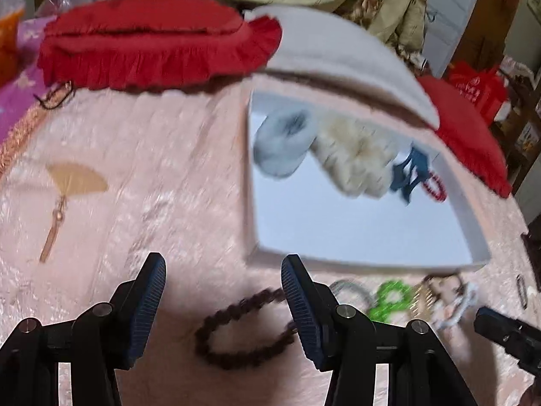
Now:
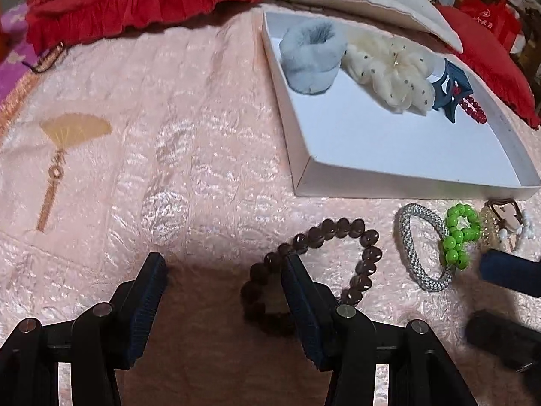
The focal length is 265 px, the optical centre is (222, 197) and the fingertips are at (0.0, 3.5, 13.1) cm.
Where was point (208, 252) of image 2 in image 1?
[173, 302]
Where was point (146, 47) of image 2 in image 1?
[144, 108]
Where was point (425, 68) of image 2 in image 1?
[388, 154]
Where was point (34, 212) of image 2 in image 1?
[38, 245]
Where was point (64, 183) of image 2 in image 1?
[65, 226]
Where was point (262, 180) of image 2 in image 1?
[222, 251]
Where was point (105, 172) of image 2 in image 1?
[99, 224]
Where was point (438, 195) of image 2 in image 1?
[371, 273]
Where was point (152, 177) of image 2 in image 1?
[137, 237]
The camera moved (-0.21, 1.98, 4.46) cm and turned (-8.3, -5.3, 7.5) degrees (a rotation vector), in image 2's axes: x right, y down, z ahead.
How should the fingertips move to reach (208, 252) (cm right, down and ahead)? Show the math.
In image 1: (173, 302)
Lens distortion: too large to triangulate
Depth ≈ 12.8 cm
Right of the camera = (x - centre x) · depth / focal length = (208 - 222) · 12.8 / 265 = -0.7 cm
Down from the camera = (y - centre y) · depth / focal length = (252 - 197) · 12.8 / 265 = 2.7 cm
Offset = (right, down, depth) - fingertips = (-0.7, 2.7, 12.8) - (0.0, 3.5, 13.1) = (-0.7, -0.8, -0.3) cm
Between the fingers? yes
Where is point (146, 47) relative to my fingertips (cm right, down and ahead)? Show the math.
In image 1: (144, 108)
Lens distortion: too large to triangulate
Depth ≈ 23.1 cm
Right of the camera ≈ -7.7 cm
Down from the camera ≈ -15.3 cm
Offset = (right, down, depth) - fingertips = (-7.7, -15.3, 23.1) - (0.0, 3.5, 13.1) = (-7.7, -18.8, 10.0) cm
Between the fingers? no
